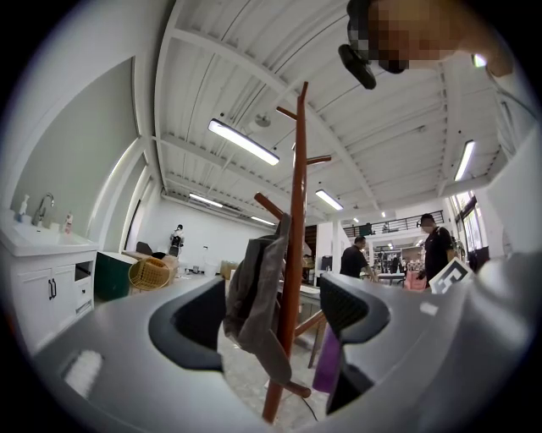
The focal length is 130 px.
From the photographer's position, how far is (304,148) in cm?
31.2

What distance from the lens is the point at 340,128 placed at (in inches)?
59.22

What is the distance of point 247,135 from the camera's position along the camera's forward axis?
1.65 metres

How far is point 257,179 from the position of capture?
292.7 centimetres

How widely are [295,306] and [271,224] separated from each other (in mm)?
4593

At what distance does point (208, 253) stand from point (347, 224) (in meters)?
5.59

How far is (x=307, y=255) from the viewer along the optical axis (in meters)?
5.14

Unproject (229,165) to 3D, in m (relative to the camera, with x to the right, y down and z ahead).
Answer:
(-0.915, -1.047, 2.510)

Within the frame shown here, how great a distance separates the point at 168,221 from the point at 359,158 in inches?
211.49

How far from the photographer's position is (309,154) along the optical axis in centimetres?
208.4

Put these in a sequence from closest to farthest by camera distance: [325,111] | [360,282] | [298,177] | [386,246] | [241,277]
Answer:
[360,282] → [241,277] → [298,177] → [325,111] → [386,246]

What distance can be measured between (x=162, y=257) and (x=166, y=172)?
230.4cm

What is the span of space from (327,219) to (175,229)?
5.26m

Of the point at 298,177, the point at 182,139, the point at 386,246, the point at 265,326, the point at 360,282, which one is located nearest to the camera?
the point at 360,282

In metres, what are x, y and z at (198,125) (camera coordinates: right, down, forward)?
(-1.224, -1.483, 1.678)

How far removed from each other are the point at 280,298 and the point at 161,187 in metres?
4.89

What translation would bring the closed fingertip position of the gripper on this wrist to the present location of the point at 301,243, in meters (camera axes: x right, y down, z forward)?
(0.047, 0.001, 0.119)

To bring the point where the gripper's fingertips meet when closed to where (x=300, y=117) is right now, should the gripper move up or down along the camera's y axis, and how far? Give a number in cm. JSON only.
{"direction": "up", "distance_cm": 39.1}

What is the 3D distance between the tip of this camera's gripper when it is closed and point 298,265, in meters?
0.11

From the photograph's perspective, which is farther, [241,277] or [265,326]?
[241,277]

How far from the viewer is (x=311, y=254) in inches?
202.21

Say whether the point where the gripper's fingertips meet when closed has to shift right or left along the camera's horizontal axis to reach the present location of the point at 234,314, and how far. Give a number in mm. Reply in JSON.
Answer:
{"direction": "left", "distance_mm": 73}

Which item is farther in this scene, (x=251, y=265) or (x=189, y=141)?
(x=189, y=141)

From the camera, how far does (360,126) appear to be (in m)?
1.39

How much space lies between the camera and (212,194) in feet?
12.30

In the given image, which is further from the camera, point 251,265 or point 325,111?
point 325,111

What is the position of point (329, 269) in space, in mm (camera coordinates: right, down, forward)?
(2139, 2077, 4370)
